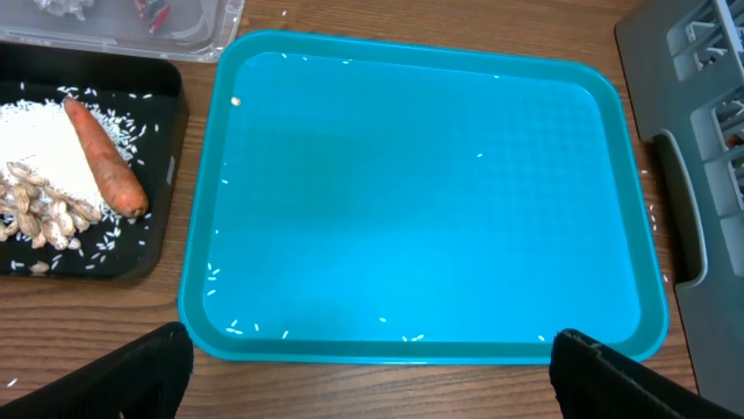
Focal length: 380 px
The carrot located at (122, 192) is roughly 2 cm across.
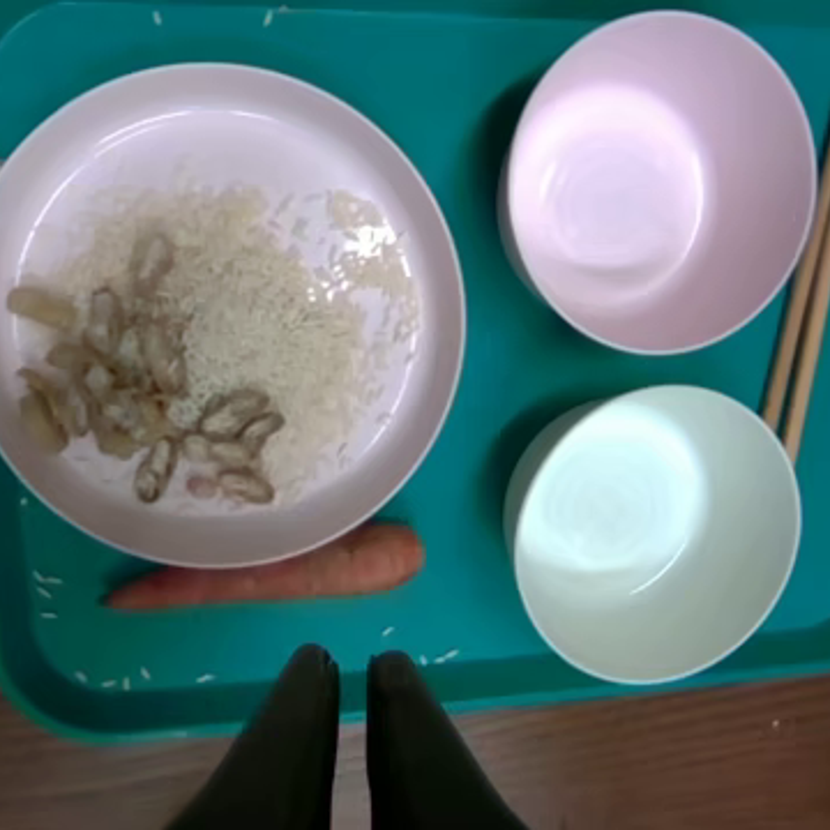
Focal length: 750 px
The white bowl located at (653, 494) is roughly 11 cm across.
